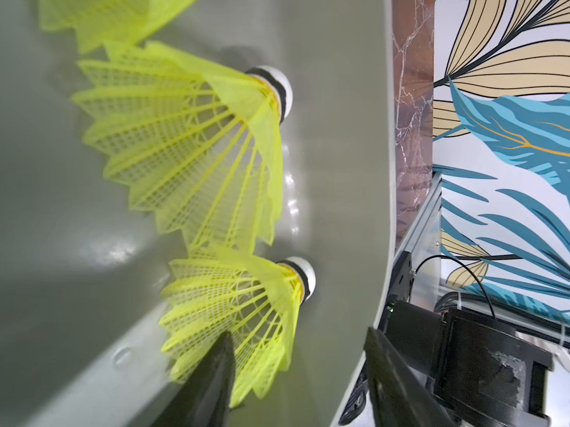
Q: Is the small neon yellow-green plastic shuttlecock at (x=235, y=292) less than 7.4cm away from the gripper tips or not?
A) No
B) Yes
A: B
